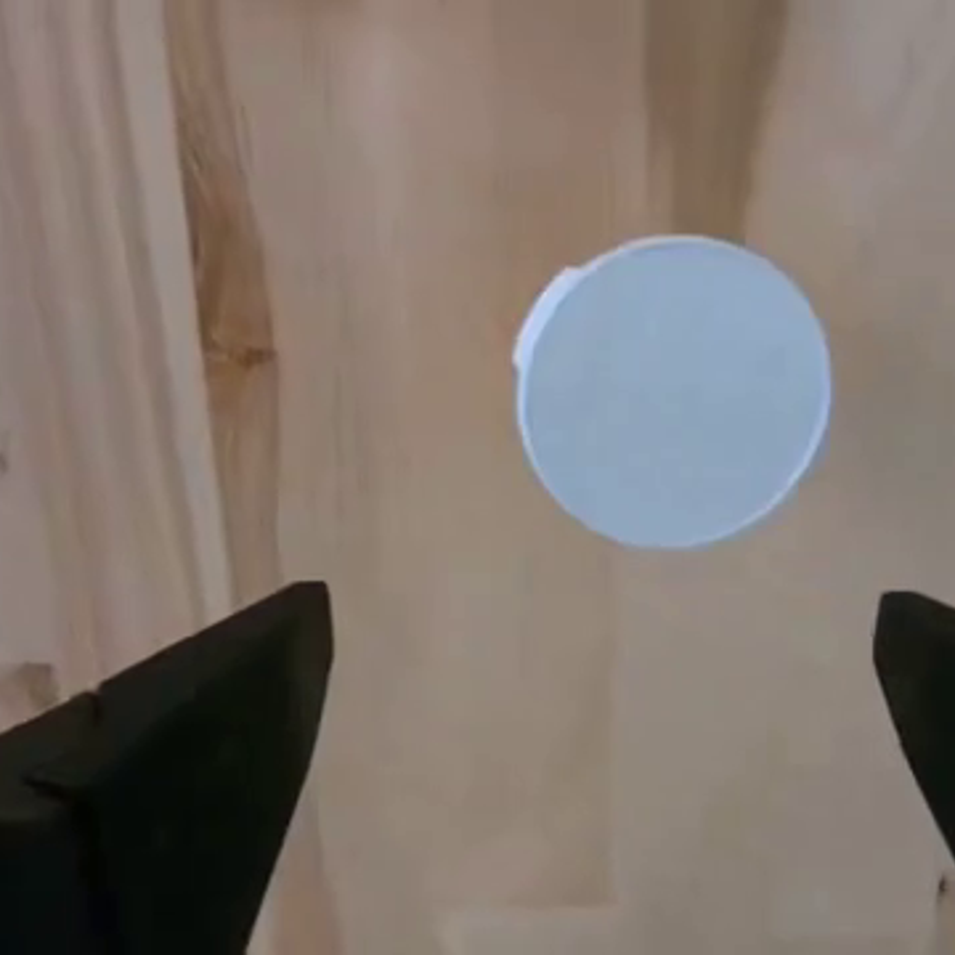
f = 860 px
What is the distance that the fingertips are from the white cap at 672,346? I'd put it at 4.1 centimetres.
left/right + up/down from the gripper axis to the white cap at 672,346 It's 0.8 centimetres to the right and 3.3 centimetres up in the gripper's frame.
